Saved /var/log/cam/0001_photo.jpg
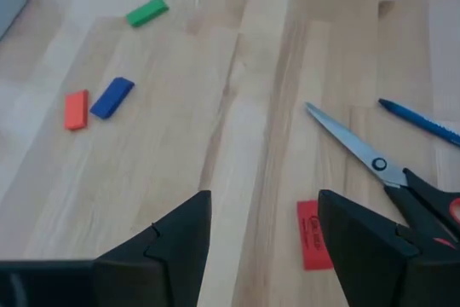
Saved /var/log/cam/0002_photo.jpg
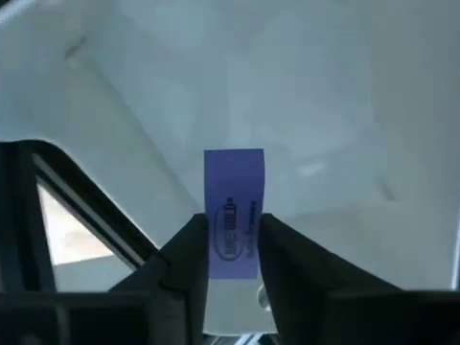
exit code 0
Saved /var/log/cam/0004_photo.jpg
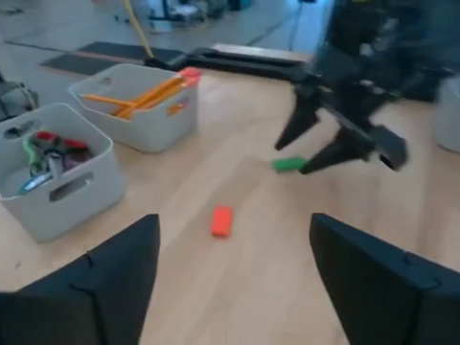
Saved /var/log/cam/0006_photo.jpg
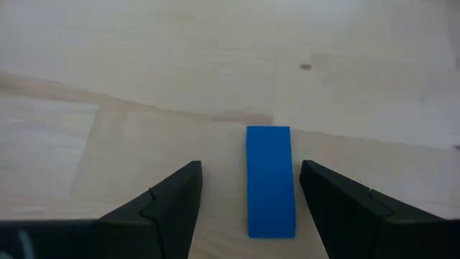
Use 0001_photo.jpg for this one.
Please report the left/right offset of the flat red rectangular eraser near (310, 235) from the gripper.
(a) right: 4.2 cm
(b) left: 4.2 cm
(a) right: 4.2 cm
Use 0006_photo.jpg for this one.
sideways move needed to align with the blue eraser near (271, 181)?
right: 0.7 cm
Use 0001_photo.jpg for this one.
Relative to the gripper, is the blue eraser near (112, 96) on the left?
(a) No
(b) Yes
(b) Yes
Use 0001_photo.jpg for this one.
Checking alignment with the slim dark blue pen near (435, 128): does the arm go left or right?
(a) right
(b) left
(a) right
